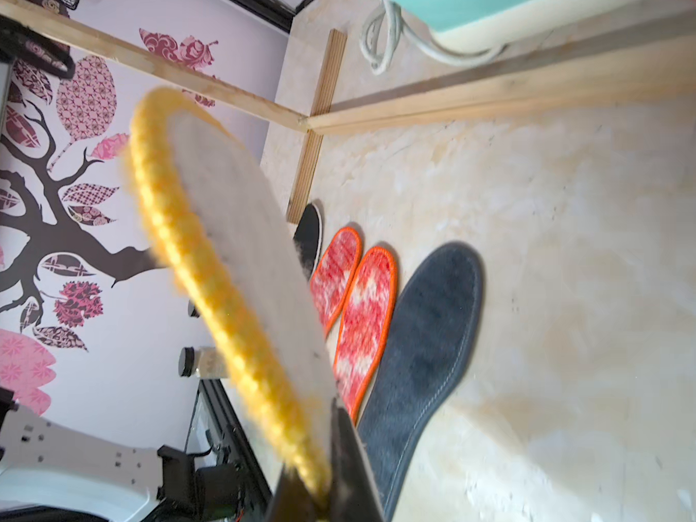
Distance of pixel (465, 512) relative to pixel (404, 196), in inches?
approximately 9.5 inches
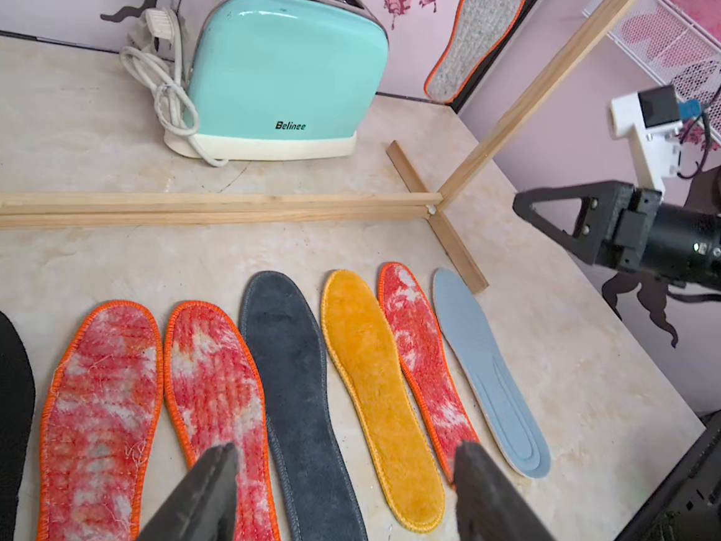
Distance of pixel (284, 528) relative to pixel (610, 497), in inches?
approximately 15.1 inches
